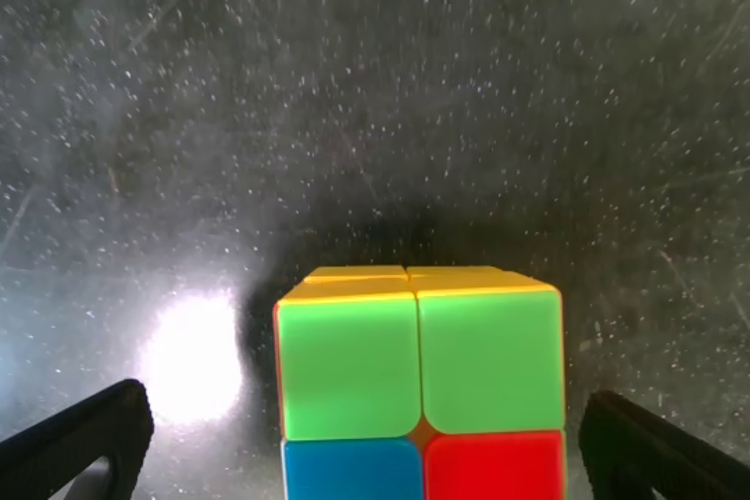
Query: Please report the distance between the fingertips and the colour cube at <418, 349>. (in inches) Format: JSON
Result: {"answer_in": 1.1}
